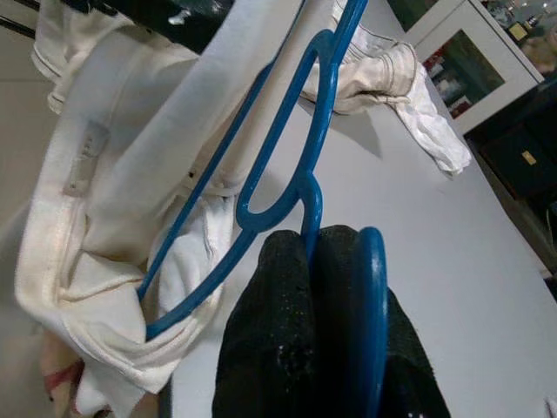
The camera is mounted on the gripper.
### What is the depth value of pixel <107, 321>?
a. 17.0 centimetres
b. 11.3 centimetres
a

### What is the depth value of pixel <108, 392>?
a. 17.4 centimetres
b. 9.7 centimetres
a

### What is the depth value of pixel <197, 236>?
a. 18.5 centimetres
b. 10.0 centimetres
a

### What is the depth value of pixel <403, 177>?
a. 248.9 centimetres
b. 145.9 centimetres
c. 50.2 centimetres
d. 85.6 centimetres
c

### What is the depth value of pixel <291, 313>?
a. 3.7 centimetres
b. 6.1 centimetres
b

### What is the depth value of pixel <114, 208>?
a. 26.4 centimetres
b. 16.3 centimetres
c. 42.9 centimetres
b

